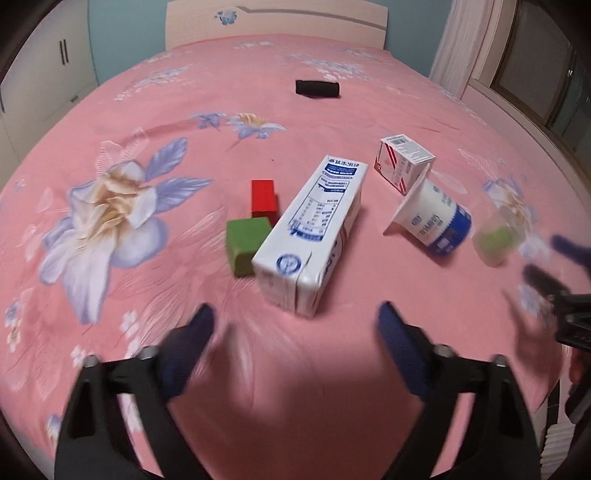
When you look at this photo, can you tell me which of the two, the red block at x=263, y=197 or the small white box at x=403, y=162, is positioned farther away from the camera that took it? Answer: the small white box
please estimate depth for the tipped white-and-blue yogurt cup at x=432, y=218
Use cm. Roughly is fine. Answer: 16 cm
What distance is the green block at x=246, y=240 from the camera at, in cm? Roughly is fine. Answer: 14 cm
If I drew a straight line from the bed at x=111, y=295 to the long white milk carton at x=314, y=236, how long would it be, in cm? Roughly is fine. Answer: 16 cm
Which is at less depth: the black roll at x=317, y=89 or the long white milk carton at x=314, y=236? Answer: the long white milk carton
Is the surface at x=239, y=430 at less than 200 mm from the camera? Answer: yes
